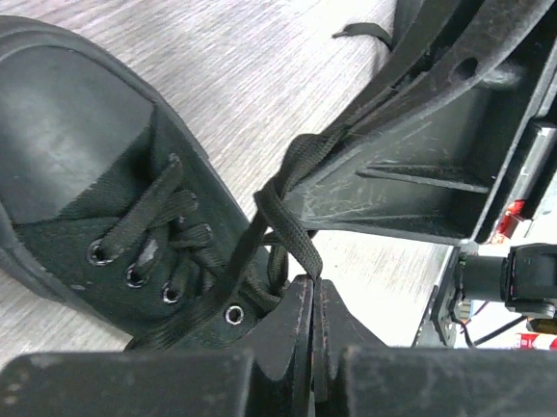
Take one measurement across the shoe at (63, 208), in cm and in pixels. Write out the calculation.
Physical span ~ 8.2 cm
Opposite edges: (0, 266), (171, 110)
Span in pixels = sqrt((171 - 0)**2 + (266 - 110)**2) = 231 px
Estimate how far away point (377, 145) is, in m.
0.141
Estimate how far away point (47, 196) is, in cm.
12.6
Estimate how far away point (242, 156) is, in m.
0.253
